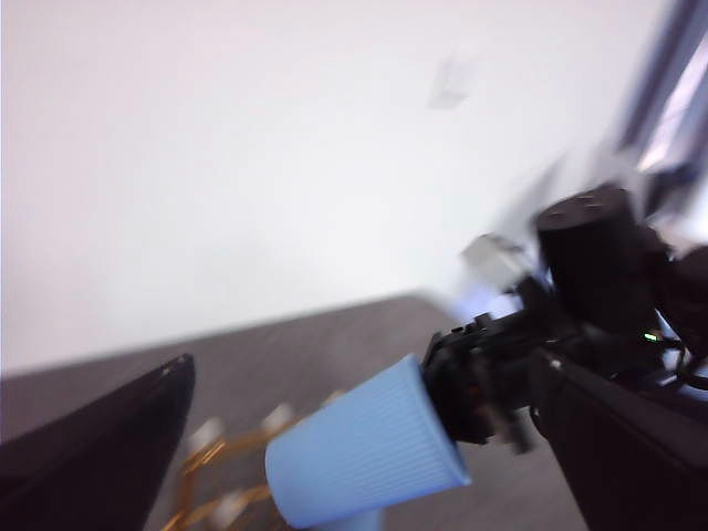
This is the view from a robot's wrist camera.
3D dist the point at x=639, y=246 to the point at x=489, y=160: 35.4 inches
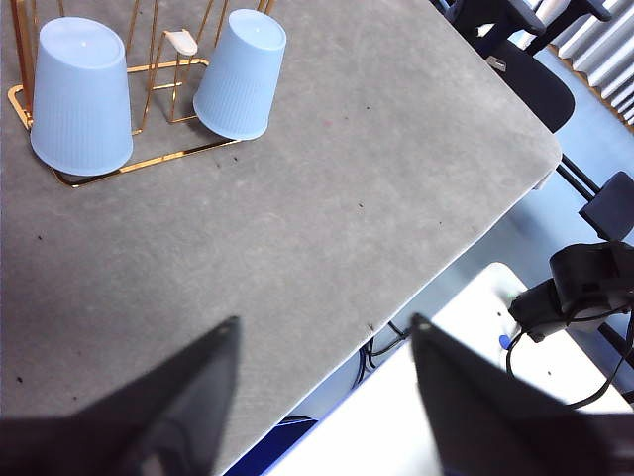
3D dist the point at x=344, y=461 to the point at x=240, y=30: 16.0 inches
